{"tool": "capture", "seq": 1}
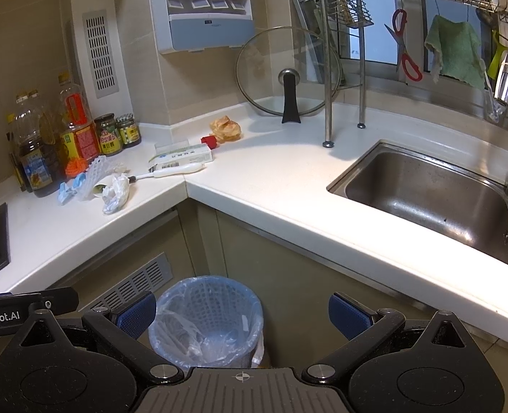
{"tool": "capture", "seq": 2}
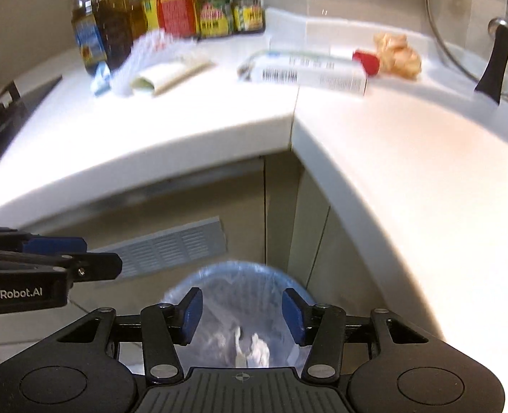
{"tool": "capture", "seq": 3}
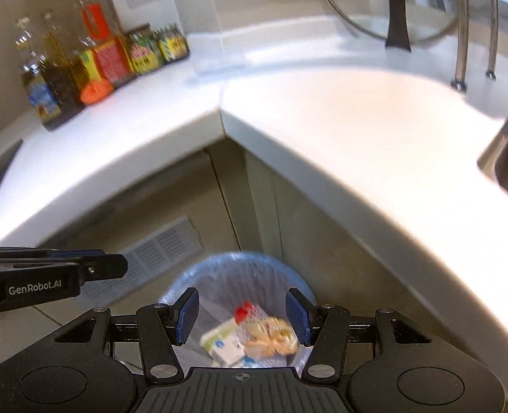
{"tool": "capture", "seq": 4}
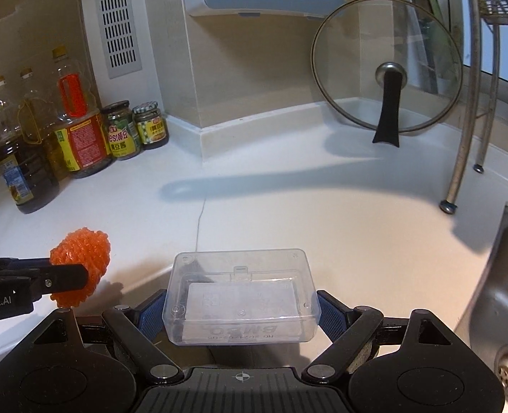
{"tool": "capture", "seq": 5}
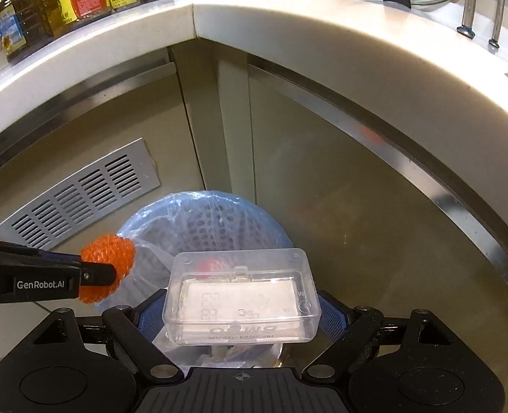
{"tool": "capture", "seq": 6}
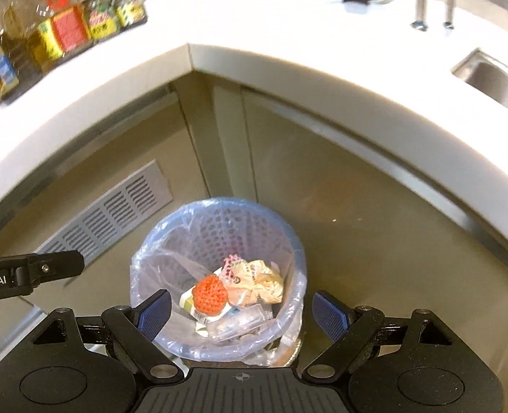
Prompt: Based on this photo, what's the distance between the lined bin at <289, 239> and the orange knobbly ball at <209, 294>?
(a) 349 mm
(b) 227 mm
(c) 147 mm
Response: c

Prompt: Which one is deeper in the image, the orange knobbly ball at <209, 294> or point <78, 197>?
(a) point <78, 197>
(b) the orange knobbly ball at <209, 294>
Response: b

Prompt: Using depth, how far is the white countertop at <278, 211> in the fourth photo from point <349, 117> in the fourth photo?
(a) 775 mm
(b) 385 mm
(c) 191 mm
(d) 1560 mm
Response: b

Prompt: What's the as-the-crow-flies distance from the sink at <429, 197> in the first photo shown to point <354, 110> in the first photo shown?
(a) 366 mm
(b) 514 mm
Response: a

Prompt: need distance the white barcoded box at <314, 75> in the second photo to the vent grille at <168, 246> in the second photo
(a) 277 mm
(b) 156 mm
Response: a

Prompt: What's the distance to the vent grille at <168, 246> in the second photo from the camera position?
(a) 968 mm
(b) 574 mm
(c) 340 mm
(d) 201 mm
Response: c

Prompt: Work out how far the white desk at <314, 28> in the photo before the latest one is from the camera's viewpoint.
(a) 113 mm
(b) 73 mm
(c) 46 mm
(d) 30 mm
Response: a

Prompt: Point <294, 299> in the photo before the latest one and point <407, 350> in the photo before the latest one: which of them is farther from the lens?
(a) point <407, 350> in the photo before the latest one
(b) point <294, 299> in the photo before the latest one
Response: b

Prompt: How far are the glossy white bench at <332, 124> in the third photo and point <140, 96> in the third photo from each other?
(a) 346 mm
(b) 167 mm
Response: a

